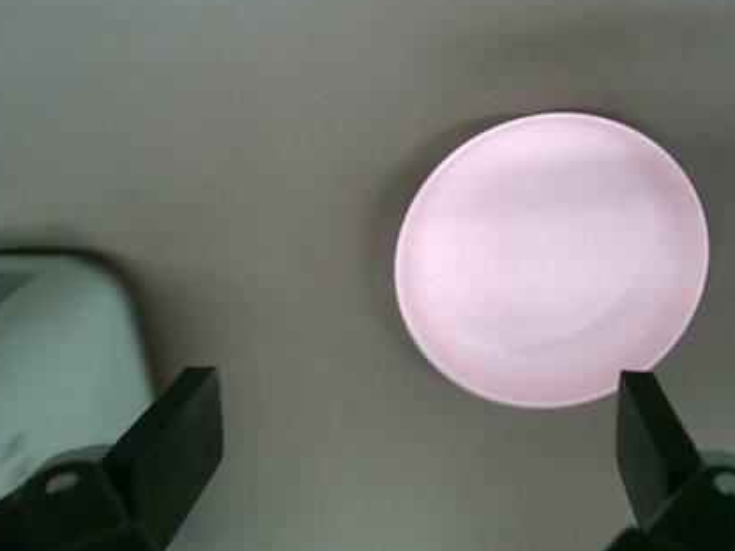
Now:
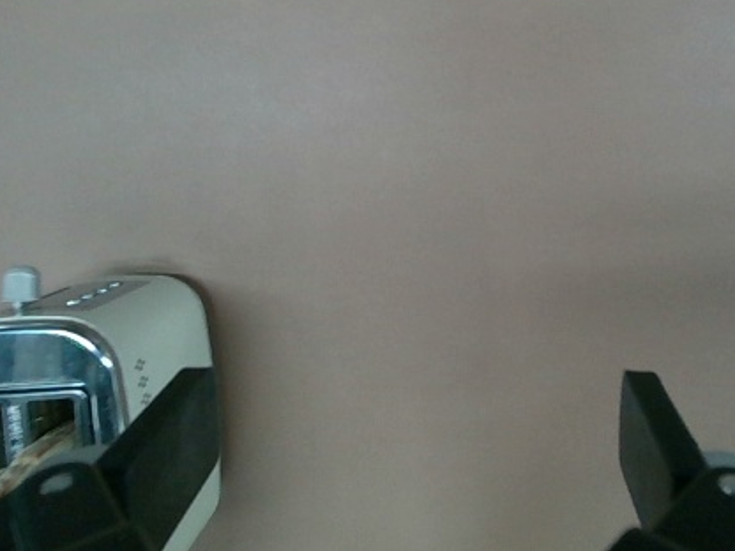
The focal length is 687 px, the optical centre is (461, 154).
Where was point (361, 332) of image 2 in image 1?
[360, 326]
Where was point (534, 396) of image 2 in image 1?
[597, 402]
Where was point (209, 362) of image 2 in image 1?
[142, 372]
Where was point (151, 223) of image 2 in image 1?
[34, 175]
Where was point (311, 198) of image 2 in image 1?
[282, 139]
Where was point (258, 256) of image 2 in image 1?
[205, 224]
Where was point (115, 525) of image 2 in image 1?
on the gripper
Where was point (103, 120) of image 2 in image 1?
out of view
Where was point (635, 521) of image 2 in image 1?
on the gripper
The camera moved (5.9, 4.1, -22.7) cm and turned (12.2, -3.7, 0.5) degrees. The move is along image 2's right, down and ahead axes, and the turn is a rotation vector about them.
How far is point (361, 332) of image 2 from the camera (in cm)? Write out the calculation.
In image 1: (360, 326)
Lens distortion: small
Without the rotation = (360, 326) rotated by (-12.2, 3.7, -0.5) degrees = (401, 492)
Parallax in y = 492 - 332 = 160 px
Pixels from centre = 492 - 154 = 338 px
Depth = (focal length * move down - pixels from centre * move ahead) / parallax = (687 * 4.1 - 338 * (-22.7)) / 160 = (2816.7 - (-7672.6)) / 160 = 10489.3 / 160 = 65.6 cm
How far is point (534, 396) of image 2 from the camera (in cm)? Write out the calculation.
In image 1: (597, 402)
Lens distortion: small
Without the rotation = (597, 402) rotated by (-12.2, 3.7, -0.5) degrees = (665, 588)
Parallax in y = 588 - 396 = 192 px
Pixels from centre = 588 - 154 = 434 px
Depth = (focal length * move down - pixels from centre * move ahead) / parallax = (687 * 4.1 - 434 * (-22.7)) / 192 = (2816.7 - (-9851.8)) / 192 = 12668.5 / 192 = 66.0 cm
